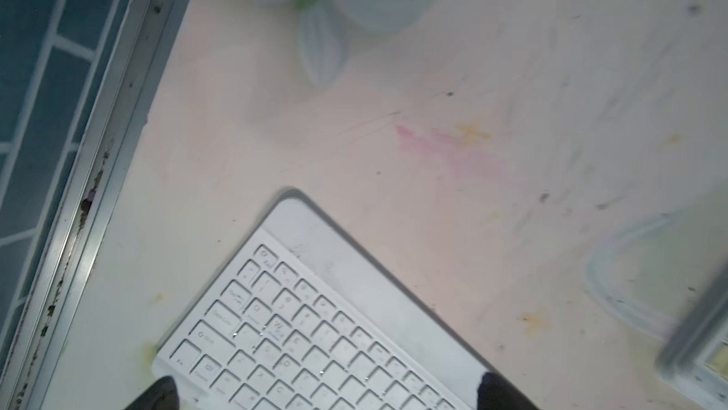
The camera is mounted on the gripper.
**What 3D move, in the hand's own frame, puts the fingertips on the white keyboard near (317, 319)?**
0.7 cm to the left / 7.1 cm down / 9.0 cm forward

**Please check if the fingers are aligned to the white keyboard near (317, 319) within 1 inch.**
no

